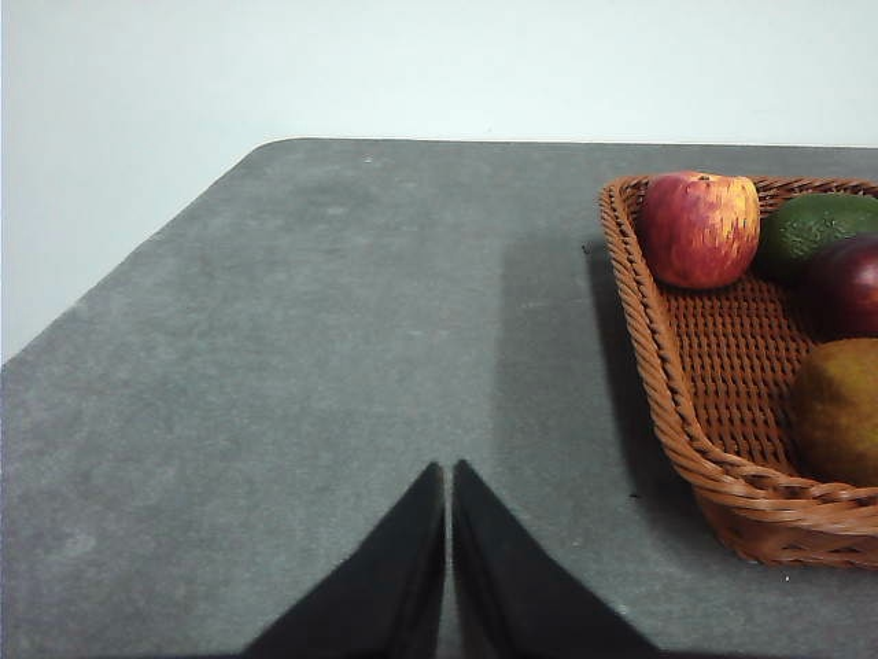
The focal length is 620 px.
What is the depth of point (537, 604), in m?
0.075
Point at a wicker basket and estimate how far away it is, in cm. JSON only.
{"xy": [720, 353], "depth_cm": 33.8}
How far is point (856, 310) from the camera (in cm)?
31.6
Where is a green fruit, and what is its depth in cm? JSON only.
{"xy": [810, 223], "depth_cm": 36.9}
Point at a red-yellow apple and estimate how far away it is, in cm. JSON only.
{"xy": [700, 218], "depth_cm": 35.6}
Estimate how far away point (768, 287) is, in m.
0.393
